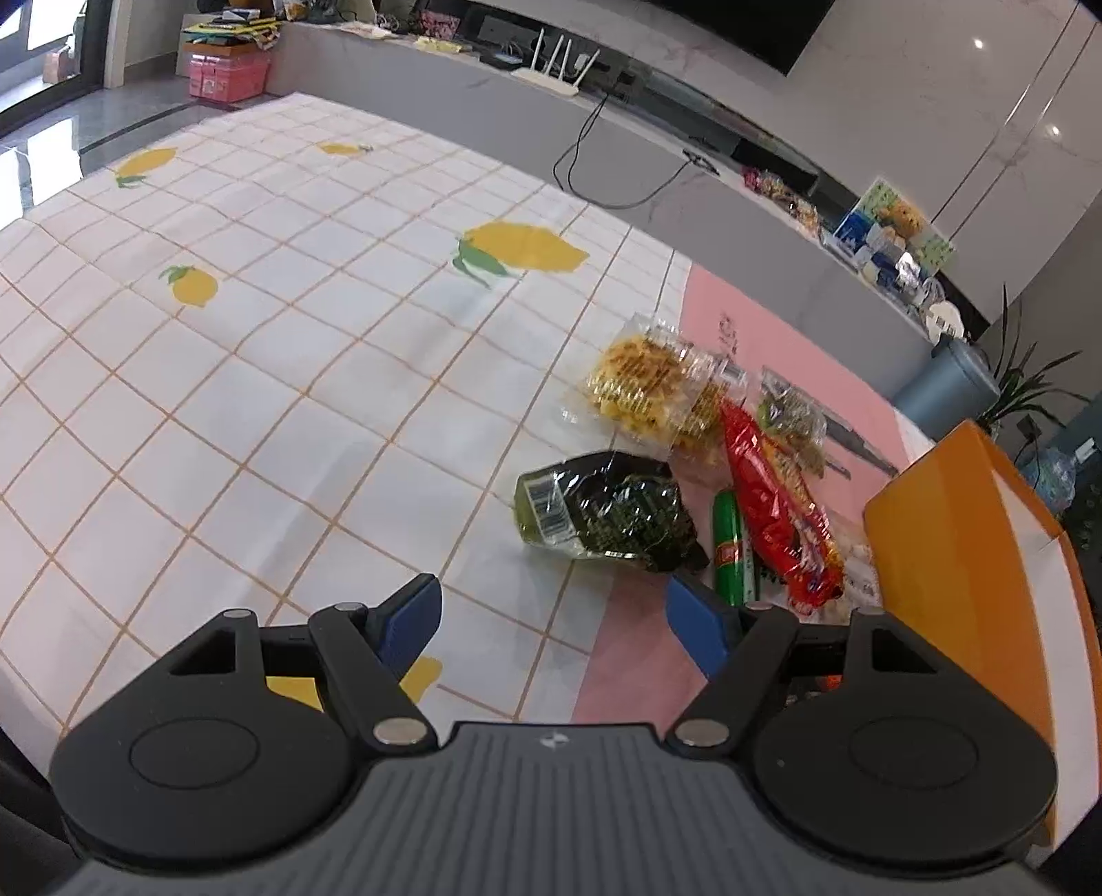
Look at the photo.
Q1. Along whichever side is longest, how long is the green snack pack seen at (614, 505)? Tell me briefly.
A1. Roughly 0.085 metres at its longest.

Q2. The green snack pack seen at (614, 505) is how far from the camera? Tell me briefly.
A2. About 0.232 metres.

